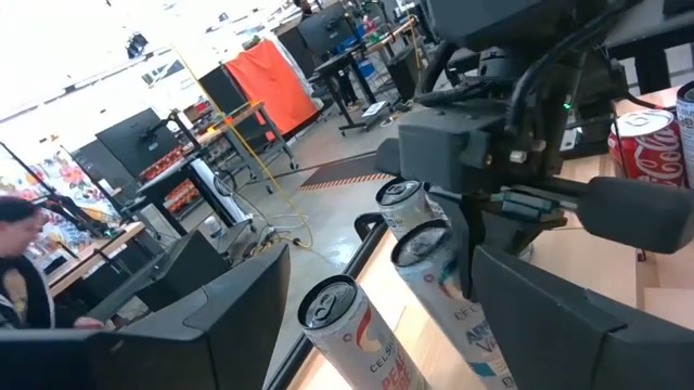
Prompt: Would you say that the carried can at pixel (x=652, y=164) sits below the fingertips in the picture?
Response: no

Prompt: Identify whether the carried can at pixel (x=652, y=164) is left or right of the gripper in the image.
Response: right

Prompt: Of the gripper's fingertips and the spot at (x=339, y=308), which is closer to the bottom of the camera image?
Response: the spot at (x=339, y=308)

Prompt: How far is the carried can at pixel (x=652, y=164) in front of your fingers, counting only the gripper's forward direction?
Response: 26.7 centimeters

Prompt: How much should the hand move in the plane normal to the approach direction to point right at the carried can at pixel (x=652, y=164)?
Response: right by 31.3 centimeters, then down by 3.7 centimeters

